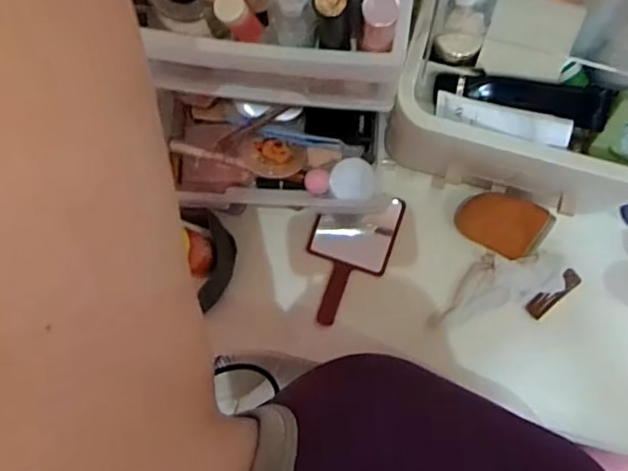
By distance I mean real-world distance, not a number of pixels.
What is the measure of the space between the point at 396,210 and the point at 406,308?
0.354 ft

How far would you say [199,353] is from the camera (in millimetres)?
207

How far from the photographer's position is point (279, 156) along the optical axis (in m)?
0.492

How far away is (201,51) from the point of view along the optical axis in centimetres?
40.4

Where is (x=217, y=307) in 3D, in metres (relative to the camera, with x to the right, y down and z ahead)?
(-0.101, 0.076, 0.590)

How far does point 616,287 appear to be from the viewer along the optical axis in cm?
58.2

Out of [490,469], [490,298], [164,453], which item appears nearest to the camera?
[164,453]

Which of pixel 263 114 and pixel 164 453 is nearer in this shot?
pixel 164 453

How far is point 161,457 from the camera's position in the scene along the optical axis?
0.175m

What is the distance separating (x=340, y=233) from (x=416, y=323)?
0.127 m

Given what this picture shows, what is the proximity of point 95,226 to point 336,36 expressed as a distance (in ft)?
0.793

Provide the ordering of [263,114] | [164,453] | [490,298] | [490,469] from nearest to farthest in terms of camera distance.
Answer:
[164,453], [490,469], [263,114], [490,298]

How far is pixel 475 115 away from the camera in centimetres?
46.5

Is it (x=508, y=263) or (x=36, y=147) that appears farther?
(x=508, y=263)

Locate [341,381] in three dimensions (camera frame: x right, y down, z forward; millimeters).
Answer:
(23, 116, 440)

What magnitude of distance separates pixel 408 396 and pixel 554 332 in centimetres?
22.8

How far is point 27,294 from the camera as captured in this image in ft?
0.592

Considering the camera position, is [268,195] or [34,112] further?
[268,195]

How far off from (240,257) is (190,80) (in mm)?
205

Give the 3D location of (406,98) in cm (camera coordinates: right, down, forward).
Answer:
(7.9, -11.8, 46.3)

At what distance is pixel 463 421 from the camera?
0.434m

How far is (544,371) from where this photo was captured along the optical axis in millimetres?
577

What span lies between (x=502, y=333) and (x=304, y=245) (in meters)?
0.233
